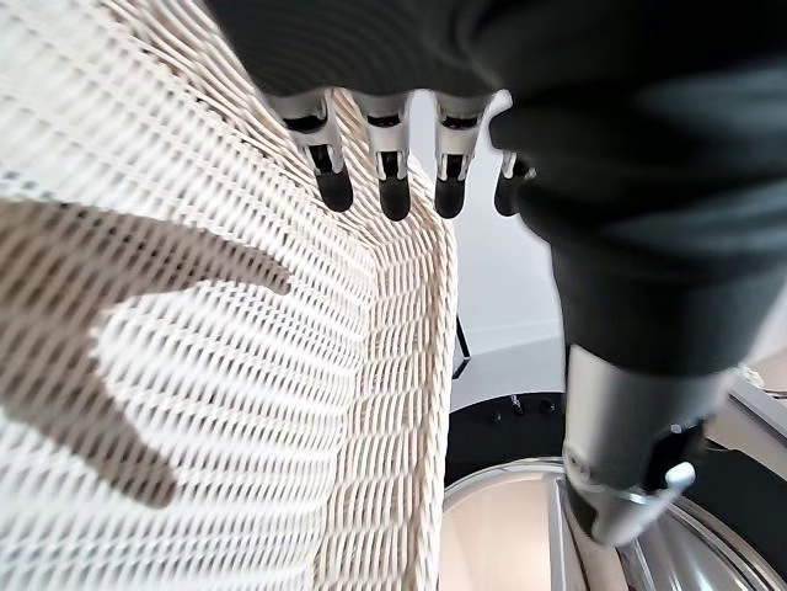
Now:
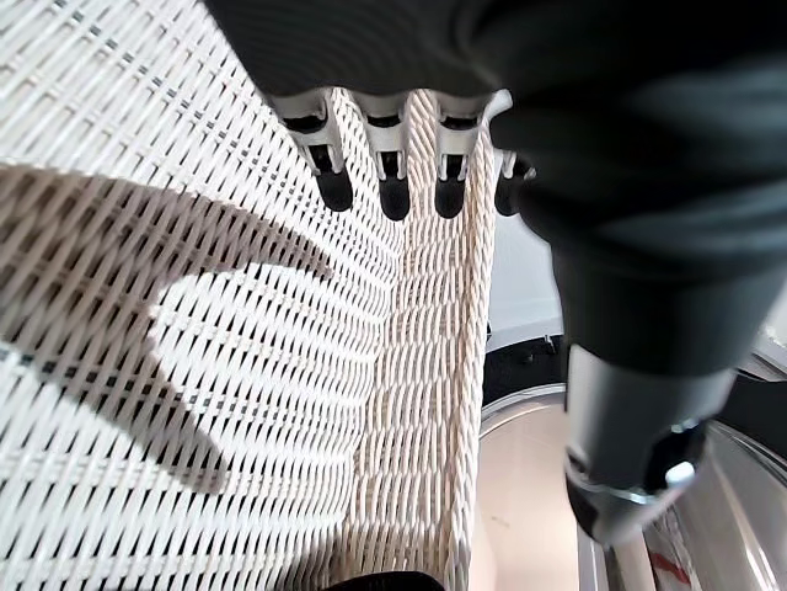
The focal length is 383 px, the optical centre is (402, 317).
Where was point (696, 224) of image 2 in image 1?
on the gripper
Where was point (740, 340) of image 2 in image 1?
on the gripper
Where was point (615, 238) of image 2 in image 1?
on the gripper
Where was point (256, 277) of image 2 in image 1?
[201, 399]
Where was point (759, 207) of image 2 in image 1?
on the gripper
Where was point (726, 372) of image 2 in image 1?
on the gripper
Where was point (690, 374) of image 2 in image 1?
on the gripper
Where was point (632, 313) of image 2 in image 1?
on the gripper
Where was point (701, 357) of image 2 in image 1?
on the gripper
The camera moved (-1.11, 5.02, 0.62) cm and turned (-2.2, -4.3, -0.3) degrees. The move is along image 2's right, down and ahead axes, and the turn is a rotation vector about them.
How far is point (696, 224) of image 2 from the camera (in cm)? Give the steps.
Same point in image 1: it moves with the camera, so can't triangulate
Estimated depth ≈ 4.8 cm
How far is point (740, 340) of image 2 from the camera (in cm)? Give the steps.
Same point in image 1: it moves with the camera, so can't triangulate
Estimated depth ≈ 5.6 cm
